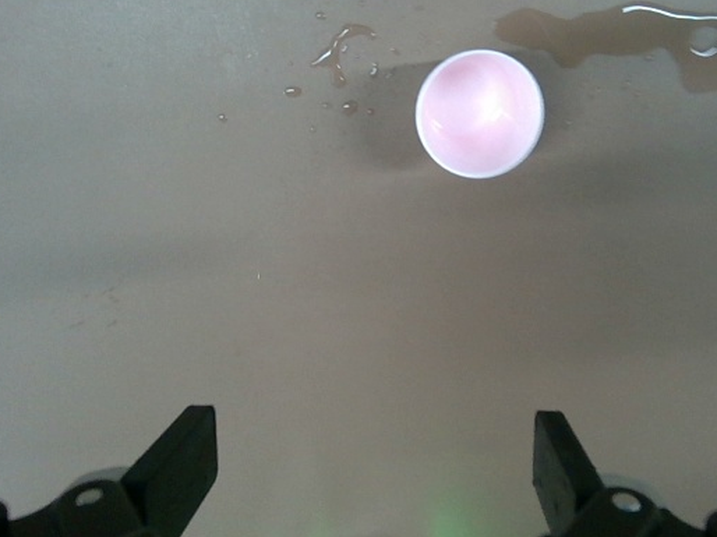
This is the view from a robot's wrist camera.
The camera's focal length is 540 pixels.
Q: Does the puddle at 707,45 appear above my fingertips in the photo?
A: yes
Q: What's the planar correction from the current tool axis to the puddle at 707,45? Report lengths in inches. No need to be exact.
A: right by 9 in, then up by 7 in
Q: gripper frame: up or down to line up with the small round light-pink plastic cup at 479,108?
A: up
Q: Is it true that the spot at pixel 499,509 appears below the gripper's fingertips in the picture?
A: yes
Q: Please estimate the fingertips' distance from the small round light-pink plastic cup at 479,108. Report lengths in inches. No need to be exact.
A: approximately 10 in
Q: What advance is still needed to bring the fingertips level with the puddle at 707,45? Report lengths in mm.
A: approximately 248 mm
